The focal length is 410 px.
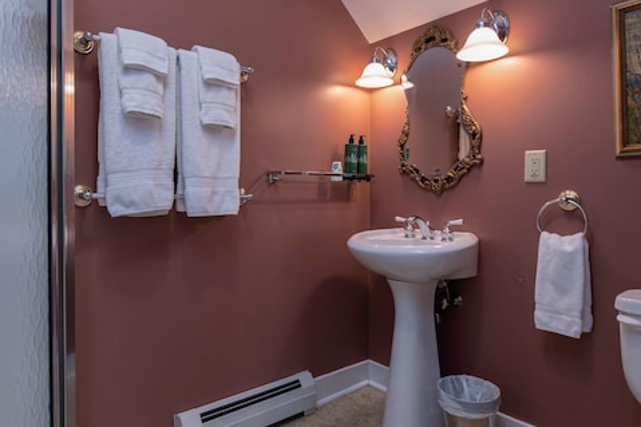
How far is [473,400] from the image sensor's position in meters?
1.70

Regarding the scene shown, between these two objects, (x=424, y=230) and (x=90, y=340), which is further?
(x=424, y=230)

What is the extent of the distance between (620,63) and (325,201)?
48.7 inches

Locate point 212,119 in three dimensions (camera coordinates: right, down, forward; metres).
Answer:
(-0.39, -0.34, 1.44)

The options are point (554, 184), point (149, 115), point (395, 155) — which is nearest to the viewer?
point (149, 115)

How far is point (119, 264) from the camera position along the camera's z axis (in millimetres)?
1375

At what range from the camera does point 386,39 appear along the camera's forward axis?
6.95ft

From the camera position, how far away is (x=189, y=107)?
55.7 inches

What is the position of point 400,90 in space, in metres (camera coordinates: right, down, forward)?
(0.40, -0.62, 2.07)

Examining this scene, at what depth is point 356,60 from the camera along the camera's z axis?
2138 mm

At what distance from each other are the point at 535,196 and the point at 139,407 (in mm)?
1661

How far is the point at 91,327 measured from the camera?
1.32 metres

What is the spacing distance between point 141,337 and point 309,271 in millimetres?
813

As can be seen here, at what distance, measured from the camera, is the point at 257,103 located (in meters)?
1.73

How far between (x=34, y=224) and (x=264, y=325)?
1160mm

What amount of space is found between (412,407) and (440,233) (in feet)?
2.37

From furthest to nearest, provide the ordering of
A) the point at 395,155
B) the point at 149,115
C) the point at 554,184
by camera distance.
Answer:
the point at 395,155, the point at 554,184, the point at 149,115

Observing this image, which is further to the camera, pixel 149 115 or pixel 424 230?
pixel 424 230

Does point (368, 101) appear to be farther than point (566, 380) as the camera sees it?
Yes

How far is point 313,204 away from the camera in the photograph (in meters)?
1.98

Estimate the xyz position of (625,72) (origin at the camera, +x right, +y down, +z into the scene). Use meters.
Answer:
(1.01, -0.47, 1.41)

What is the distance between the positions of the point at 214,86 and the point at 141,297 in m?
0.81

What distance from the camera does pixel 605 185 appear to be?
4.84ft
